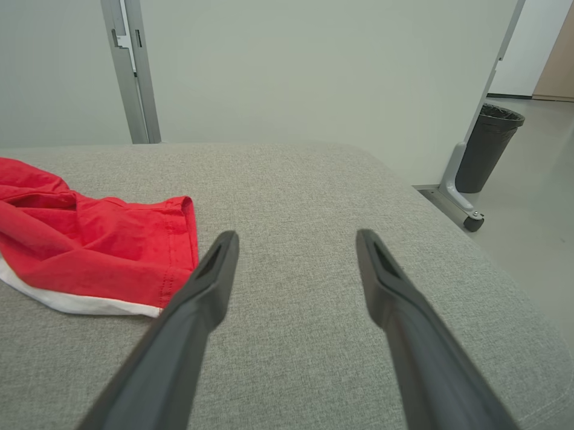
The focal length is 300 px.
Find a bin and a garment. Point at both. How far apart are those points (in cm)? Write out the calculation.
Bin: pixel (499, 121), depth ≈ 102.3 cm
Garment: pixel (96, 256), depth ≈ 19.8 cm
Offset across the image ≈ 94.0 cm
Depth offset = 102.3 − 19.8 = 82.5 cm
Distance = √(offset across the image² + depth offset²) = √(94.0² + 82.5²) = 125.1 cm
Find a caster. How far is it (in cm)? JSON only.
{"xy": [472, 224], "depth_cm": 98.4}
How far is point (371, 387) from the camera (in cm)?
18.8
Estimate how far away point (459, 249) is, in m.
0.305
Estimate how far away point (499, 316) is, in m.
0.240
